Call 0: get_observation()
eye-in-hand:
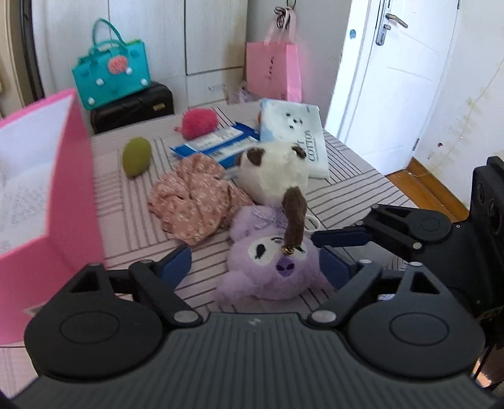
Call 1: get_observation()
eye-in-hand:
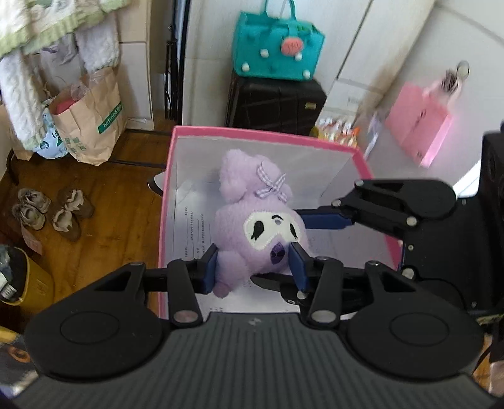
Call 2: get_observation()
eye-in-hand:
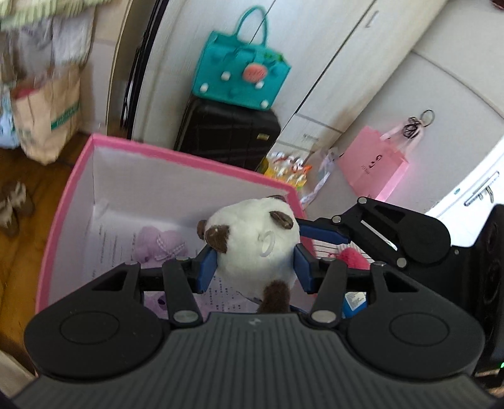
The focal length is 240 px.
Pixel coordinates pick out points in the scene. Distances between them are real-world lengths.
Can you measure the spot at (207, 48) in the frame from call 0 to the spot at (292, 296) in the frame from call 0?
About 1.209 m, straight-line.
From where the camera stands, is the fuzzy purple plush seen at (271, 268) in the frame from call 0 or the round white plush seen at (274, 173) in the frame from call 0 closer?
The fuzzy purple plush is closer.
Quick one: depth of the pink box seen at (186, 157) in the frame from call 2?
Looks like 0.197 m.
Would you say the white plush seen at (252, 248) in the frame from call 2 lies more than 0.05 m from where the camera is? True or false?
True
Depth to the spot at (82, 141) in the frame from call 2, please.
Looks like 0.961 m.
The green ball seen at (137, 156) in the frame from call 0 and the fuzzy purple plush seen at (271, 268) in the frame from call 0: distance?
roughly 0.216 m
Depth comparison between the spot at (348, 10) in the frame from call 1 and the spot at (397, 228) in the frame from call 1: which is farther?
the spot at (348, 10) in the frame from call 1
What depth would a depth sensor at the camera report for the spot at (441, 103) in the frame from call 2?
0.704 m, roughly.
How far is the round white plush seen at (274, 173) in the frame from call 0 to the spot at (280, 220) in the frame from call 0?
It's about 0.044 m.
